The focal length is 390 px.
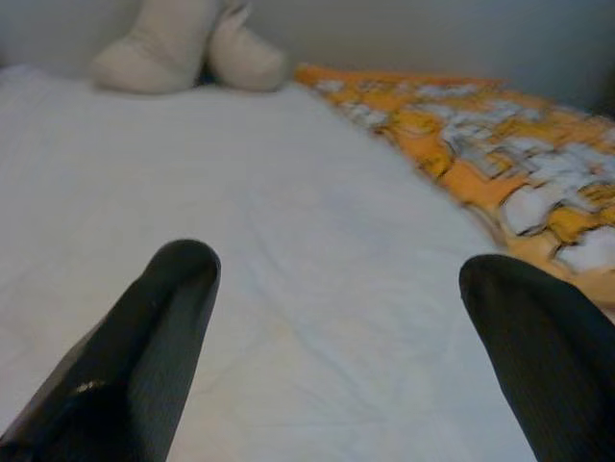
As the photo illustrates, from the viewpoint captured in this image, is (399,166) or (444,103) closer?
(399,166)

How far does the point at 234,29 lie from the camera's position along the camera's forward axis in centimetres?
96.1

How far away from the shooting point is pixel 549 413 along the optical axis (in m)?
0.071

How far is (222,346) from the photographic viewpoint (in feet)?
1.020

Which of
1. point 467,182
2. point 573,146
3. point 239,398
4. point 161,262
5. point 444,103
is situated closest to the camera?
point 161,262

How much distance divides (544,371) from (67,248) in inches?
17.21

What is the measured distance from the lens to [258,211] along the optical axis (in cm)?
50.3

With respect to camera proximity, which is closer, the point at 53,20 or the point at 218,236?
the point at 218,236

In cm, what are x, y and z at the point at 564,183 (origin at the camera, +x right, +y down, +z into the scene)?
(42.3, -8.0, 64.4)

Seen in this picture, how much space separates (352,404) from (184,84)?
0.908m

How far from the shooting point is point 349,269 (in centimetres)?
41.5

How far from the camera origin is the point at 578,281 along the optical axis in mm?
409

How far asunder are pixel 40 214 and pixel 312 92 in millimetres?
786

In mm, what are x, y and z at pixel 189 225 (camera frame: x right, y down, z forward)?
(-142, -7, 458)

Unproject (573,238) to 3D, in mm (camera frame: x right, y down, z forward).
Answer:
(311, 8, 457)

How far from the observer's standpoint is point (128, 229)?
0.437 meters

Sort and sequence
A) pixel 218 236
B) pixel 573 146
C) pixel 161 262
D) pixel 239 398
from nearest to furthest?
1. pixel 161 262
2. pixel 239 398
3. pixel 218 236
4. pixel 573 146

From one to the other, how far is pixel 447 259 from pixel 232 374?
0.277 m

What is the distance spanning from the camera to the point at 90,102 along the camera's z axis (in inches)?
32.40

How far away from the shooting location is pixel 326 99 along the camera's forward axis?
102.0cm

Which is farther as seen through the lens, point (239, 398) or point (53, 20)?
point (53, 20)

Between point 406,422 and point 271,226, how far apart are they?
27.1 cm

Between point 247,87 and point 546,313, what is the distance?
102.4 centimetres
